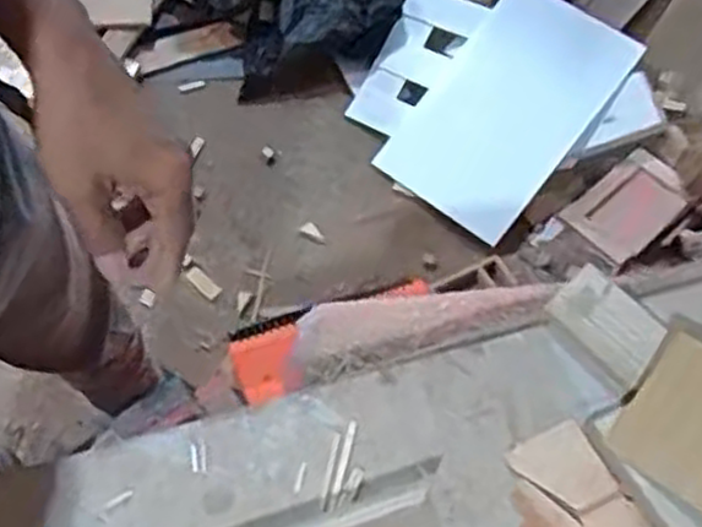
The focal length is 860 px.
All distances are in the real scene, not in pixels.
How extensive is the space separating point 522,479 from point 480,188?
0.965 metres

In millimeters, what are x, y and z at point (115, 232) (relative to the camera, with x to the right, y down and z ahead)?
(-129, -17, 463)

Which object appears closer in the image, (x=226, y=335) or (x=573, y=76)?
(x=226, y=335)

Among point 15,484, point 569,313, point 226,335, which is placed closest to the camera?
point 15,484

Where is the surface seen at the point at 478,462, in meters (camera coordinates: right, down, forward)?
(0.091, 0.144, 0.657)

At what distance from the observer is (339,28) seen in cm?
165.1

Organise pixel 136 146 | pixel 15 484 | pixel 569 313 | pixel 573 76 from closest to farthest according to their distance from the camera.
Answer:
pixel 136 146, pixel 15 484, pixel 569 313, pixel 573 76

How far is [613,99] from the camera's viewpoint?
159.6 centimetres

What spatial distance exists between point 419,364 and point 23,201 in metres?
0.322

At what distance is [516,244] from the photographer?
5.198 ft

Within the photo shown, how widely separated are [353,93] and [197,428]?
1100 mm

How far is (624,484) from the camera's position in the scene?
0.651m

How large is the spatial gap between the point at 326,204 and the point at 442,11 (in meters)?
0.449

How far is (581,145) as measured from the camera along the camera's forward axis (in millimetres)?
1596

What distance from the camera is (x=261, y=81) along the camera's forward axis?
1.661 meters

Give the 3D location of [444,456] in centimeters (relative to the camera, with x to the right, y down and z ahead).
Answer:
(6.6, 14.0, 65.5)

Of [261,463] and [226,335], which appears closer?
[261,463]

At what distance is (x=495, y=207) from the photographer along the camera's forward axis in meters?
1.554

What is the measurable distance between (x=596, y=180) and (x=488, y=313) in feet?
2.896

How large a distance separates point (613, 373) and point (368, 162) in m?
0.970

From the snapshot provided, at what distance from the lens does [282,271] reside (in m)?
1.516

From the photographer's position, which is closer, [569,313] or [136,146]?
[136,146]

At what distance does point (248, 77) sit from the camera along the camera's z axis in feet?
5.449
